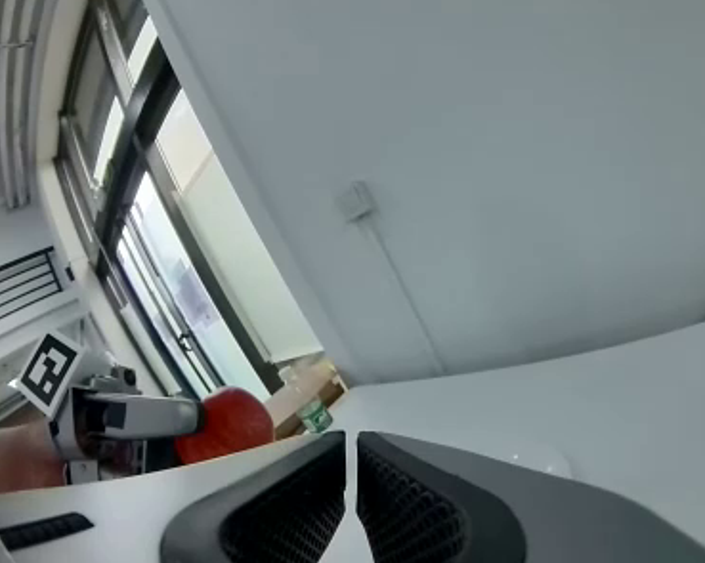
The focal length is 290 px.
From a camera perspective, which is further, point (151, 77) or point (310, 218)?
point (151, 77)

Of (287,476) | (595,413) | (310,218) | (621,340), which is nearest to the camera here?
(287,476)

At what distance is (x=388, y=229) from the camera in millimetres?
705

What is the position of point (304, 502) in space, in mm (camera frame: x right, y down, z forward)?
(-15, 67, 74)

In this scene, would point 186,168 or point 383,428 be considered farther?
point 186,168

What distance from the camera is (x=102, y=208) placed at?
2.128 meters

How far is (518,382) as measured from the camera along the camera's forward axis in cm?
49.3

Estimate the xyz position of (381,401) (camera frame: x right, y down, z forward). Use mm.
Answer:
(74, 313, 714)

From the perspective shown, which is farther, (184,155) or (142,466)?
(184,155)

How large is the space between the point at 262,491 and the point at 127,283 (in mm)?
3479

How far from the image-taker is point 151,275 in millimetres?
2155

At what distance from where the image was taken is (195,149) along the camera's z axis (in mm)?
1444

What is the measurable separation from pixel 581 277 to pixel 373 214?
0.496m

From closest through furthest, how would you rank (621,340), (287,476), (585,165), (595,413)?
(287,476), (595,413), (585,165), (621,340)

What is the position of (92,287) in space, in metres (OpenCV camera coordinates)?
(-3.377, 0.052, 3.025)

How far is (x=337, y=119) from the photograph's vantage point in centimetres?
66.3

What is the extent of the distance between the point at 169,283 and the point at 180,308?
216 millimetres

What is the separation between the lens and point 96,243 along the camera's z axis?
2.678 metres

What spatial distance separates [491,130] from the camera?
51.6cm

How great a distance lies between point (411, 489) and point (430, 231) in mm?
635

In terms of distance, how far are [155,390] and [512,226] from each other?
13.619 feet

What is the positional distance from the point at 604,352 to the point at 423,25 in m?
0.740

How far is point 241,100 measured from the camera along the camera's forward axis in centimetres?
76.8
